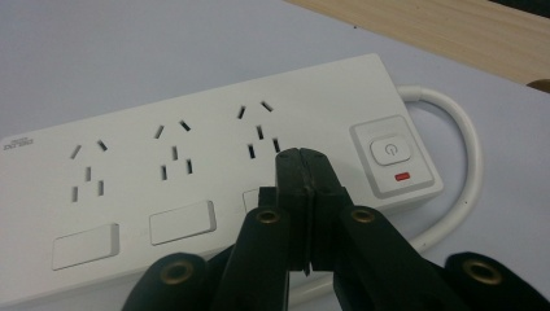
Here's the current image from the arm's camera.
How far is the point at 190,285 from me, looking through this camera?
5.5 cm
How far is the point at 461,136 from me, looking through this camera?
16.3 cm
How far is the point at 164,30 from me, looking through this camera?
21.1 cm
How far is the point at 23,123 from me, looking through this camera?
18.4 cm
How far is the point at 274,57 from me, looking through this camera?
19.5 cm
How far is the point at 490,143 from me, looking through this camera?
16.0 cm
